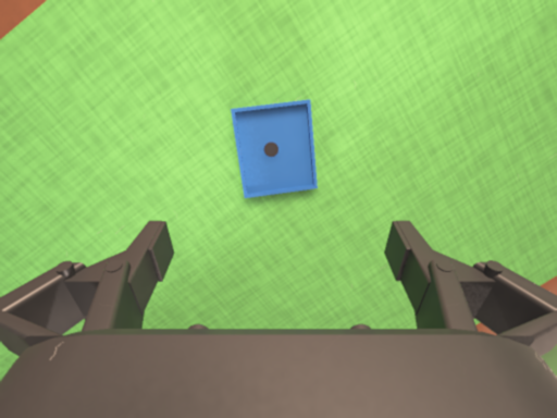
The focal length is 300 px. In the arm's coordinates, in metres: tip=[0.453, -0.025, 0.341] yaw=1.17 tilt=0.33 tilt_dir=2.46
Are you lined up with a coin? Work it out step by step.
Coin: pixel (271, 149)
Spot straight below the gripper: (258, 155)
Gap right in the image ≈ 0.017 m
Gap up in the image ≈ 0.007 m
Image right, in the arm's axes = (cos(yaw), sin(yaw)) = (cos(1.17), sin(1.17)) = (0.390, 0.921)
Image up, in the arm's axes = (-sin(yaw), cos(yaw)) = (-0.921, 0.390)
Move = gap right * image right + gap up * image up = 0.017 * (0.390, 0.921) + 0.007 * (-0.921, 0.390) = (0.000, 0.018) m
Goal = tip + move = (0.453, -0.025) + (0.000, 0.018) = (0.453, -0.007) m
Length of the move = sqrt(0.000^2 + 0.018^2) = 0.018 m
Lined up (within 0.02 m)? 0.018 < 0.02, so yes
